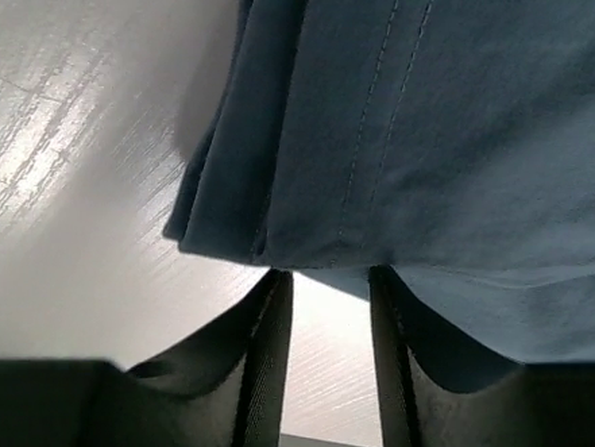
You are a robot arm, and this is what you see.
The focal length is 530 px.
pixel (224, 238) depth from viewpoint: 12.6 cm
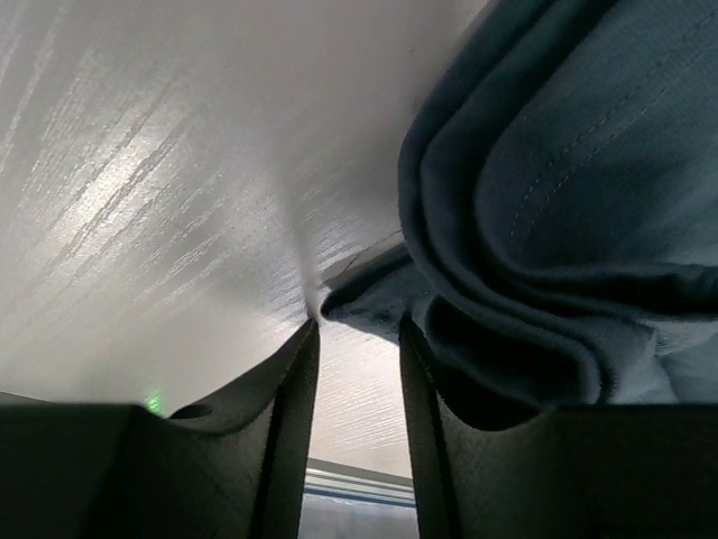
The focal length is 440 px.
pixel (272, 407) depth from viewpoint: 7.7 cm
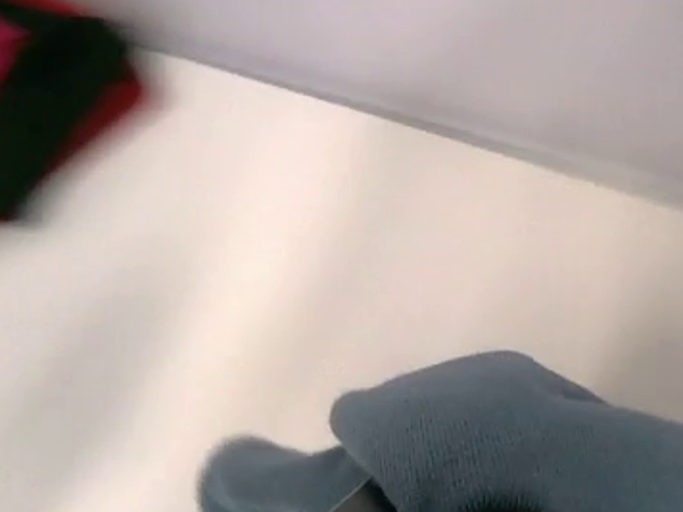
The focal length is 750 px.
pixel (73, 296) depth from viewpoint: 63.6 cm
